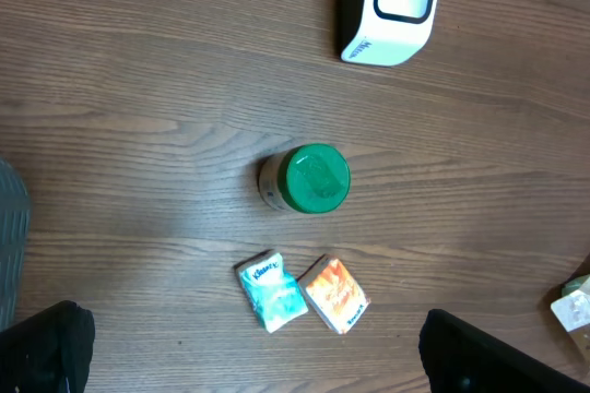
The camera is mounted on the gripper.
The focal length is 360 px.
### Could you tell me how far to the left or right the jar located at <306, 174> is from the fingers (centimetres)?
right 4.9

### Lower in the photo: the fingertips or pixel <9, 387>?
Pixel <9, 387>.

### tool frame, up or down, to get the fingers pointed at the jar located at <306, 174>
down

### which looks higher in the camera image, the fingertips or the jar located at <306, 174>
The jar located at <306, 174>.

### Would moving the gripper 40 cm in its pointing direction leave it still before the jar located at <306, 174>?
No.

